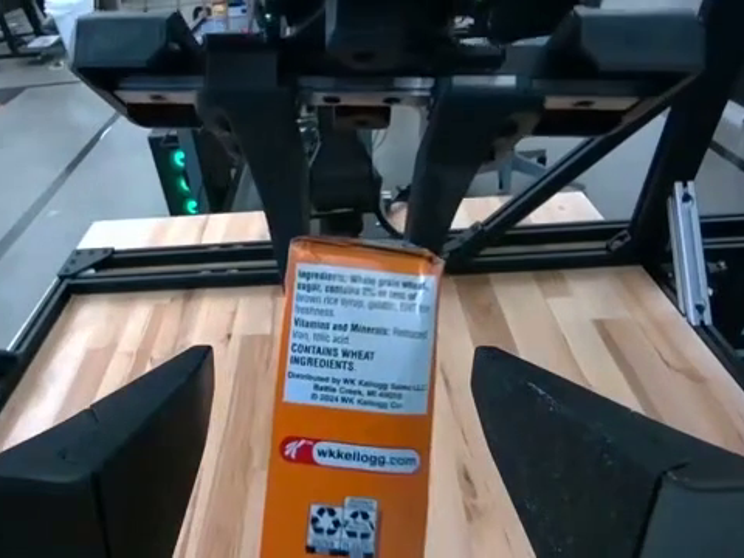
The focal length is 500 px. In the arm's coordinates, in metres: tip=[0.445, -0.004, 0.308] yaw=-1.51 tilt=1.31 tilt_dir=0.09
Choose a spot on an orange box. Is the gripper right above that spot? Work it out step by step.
Orange box: at (351, 448)
Going straight down, the gripper lands at: (354, 412)
Gap right in the picture ≈ -0.001 m
Gap up in the picture ≈ -0.004 m
Picture right, in the arm's axes = (cos(yaw), sin(yaw)) = (cos(-1.51), sin(-1.51)) = (0.061, -0.998)
Picture up, in the arm's axes = (-sin(yaw), cos(yaw)) = (0.998, 0.061)
Move = gap right × picture right + gap up × picture up = -0.001 × (0.061, -0.998) + (-0.004) × (0.998, 0.061) = (-0.004, 0.001) m
Goal = tip + move = (0.445, -0.004) + (-0.004, 0.001) = (0.441, -0.003) m
Distance to move = √((-0.004)² + 0.001²) = 0.004 m
Lined up (within 0.02 m)? 0.004 < 0.02, so yes
